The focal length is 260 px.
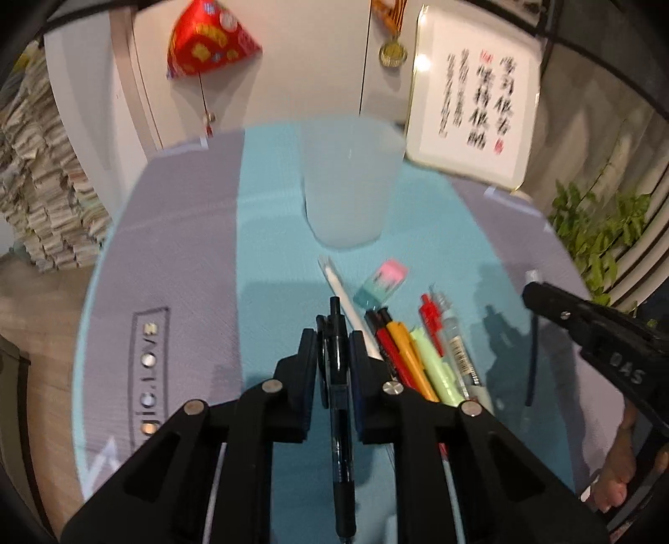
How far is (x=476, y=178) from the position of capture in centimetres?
29.8

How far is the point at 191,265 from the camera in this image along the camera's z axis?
0.665 ft

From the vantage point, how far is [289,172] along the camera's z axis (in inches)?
11.07

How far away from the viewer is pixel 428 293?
20.2 cm

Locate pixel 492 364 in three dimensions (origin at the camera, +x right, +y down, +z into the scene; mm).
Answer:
(124, 72, 167)

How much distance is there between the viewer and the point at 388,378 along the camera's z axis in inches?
3.49

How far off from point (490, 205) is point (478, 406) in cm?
28.7

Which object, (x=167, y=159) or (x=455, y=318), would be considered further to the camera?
(x=167, y=159)

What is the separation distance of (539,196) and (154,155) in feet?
3.370

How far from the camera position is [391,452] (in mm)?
132

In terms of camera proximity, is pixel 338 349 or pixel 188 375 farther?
pixel 188 375

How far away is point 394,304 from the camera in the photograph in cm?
19.5

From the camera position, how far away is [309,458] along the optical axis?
129mm

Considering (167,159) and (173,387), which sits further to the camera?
(167,159)

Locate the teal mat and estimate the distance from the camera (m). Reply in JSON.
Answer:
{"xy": [268, 234], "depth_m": 0.227}

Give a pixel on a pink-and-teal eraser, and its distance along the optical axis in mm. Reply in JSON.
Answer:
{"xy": [381, 283], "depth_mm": 192}

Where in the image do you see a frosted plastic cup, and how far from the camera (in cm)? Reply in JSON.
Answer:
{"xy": [349, 184], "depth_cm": 16.4}

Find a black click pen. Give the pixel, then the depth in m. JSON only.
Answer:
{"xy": [340, 402], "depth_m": 0.107}

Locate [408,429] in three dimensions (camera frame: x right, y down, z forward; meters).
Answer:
(0.020, 0.044, 0.060)

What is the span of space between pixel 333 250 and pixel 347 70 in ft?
1.608

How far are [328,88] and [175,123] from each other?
38.0 cm
